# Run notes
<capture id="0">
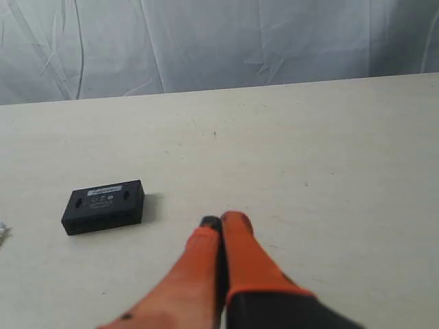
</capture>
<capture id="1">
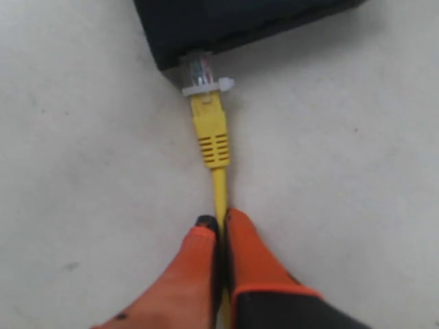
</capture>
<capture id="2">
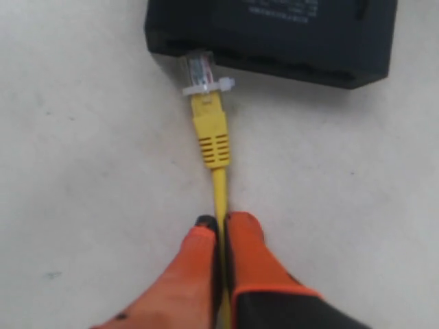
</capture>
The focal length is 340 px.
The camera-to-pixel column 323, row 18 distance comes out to 112mm.
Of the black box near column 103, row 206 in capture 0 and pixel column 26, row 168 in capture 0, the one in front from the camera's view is the black box near column 103, row 206 in capture 0.
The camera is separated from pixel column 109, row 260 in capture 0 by 347mm.
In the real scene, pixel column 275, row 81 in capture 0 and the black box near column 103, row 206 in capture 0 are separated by 526mm, point to point.
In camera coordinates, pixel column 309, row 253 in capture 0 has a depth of 330mm.
